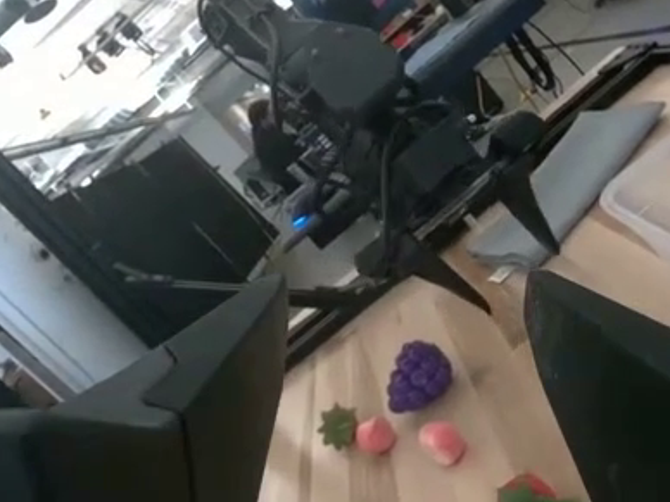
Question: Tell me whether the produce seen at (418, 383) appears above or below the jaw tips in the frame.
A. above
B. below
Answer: B

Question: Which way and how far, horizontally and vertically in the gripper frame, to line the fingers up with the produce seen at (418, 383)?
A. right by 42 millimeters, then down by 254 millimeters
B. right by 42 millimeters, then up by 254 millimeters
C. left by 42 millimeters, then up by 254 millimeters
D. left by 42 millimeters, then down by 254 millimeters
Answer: A

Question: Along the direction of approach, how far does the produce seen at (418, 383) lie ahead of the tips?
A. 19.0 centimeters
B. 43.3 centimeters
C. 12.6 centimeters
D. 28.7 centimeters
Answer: D

